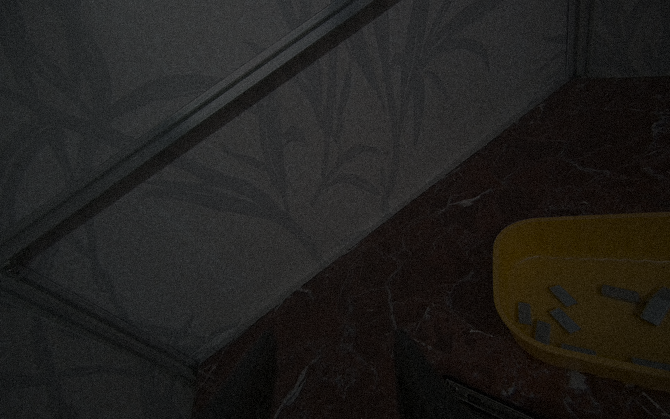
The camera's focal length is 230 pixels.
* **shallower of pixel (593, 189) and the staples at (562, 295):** the staples at (562, 295)
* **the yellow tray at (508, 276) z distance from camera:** 336 mm
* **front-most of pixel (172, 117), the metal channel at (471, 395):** the metal channel at (471, 395)
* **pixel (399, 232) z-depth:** 515 mm
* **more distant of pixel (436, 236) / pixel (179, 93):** pixel (436, 236)
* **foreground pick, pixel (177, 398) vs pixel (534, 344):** pixel (534, 344)
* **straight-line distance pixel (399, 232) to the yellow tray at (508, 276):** 212 mm
